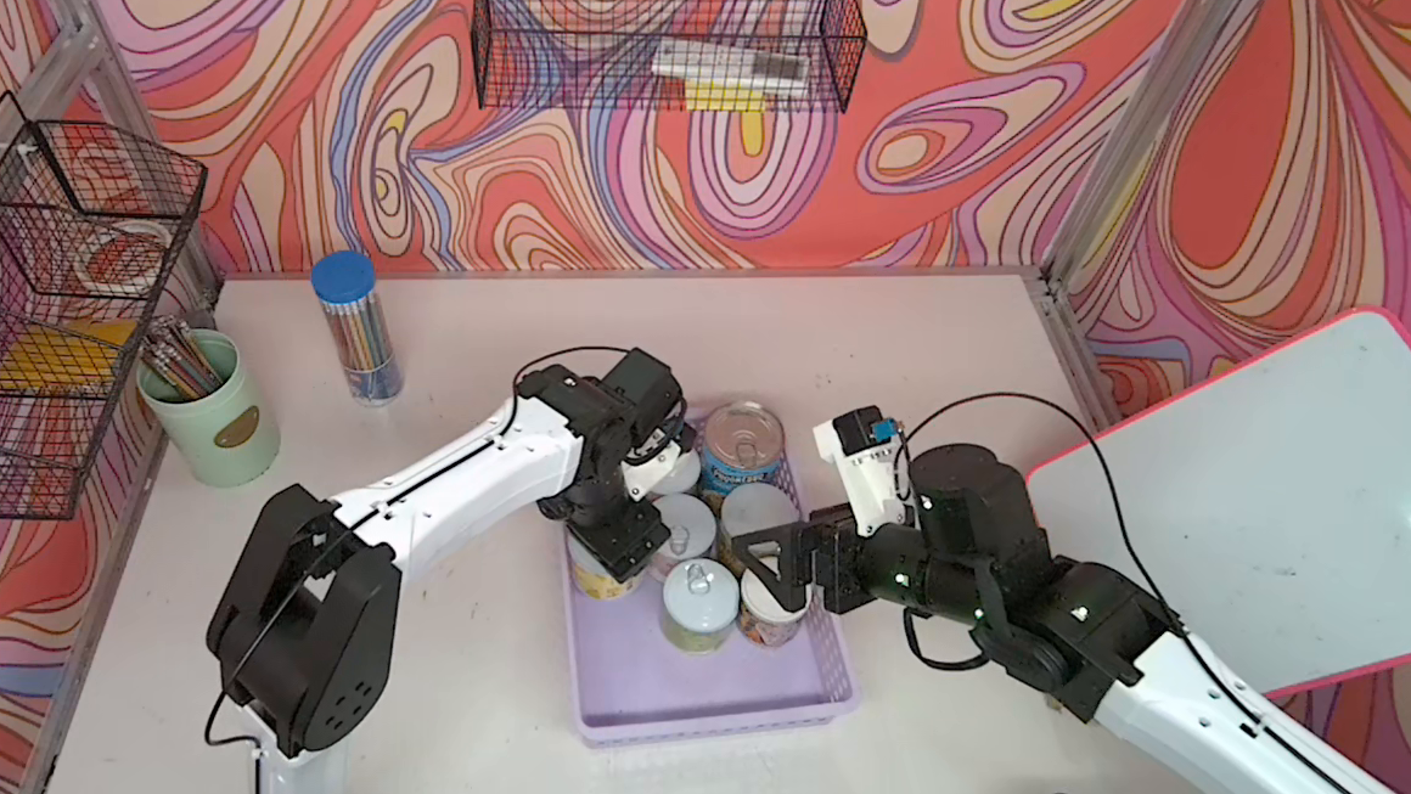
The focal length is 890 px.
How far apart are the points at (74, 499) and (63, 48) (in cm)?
52.3
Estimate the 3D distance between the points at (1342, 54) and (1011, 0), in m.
0.300
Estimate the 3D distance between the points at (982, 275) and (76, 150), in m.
1.150
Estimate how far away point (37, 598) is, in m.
0.902
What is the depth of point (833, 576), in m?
0.652
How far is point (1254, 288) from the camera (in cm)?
89.9
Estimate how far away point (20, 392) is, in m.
0.764
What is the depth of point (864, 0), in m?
0.975
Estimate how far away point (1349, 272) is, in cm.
79.0
